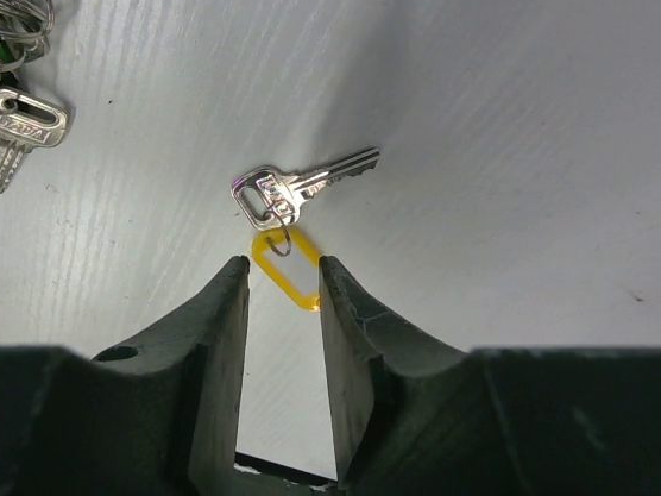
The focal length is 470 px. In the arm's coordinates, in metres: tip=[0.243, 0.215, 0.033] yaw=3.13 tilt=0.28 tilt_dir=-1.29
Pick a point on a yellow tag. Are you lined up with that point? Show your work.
Yellow tag: at (294, 272)
Where the gripper would land: (290, 221)
Error right in the picture ≈ 0.001 m
Error up in the picture ≈ -0.027 m
Picture right, in the arm's axes = (cos(yaw), sin(yaw)) = (cos(3.13), sin(3.13)) = (-1.000, 0.012)
Picture up, in the arm's axes = (-sin(yaw), cos(yaw)) = (-0.012, -1.000)
Move = error right × picture right + error up × picture up = 0.001 × (-1.000, 0.012) + (-0.027) × (-0.012, -1.000) = (-0.001, 0.027) m
New position = tip + move = (0.243, 0.215) + (-0.001, 0.027) = (0.242, 0.242) m
Length of the move = √((-0.001)² + 0.027²) = 0.027 m
Lined up (within 0.02 m)? 0.027 ≥ 0.02, so no
